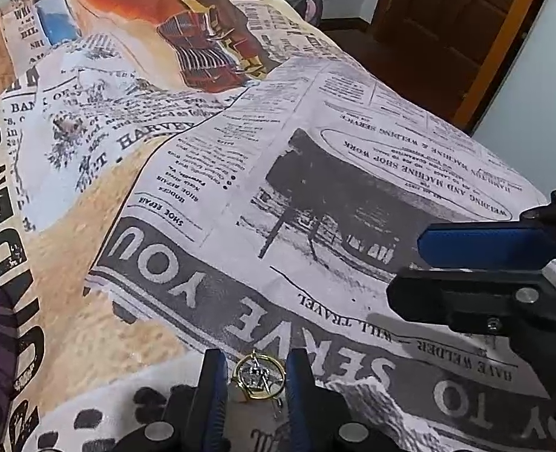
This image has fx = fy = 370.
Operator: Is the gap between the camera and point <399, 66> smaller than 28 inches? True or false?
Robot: False.
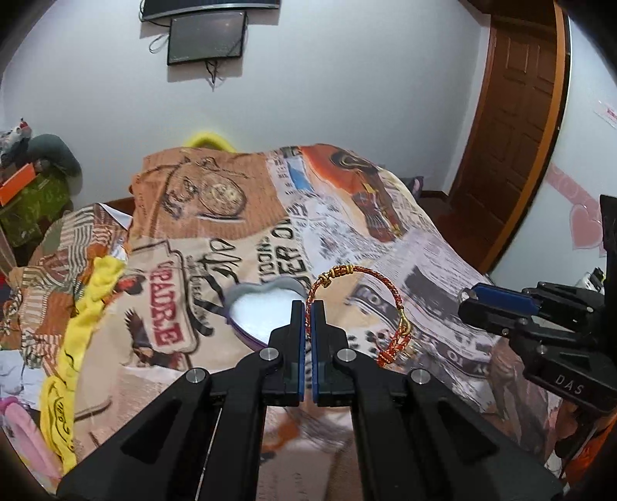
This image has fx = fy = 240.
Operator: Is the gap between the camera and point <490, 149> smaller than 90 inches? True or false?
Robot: True.
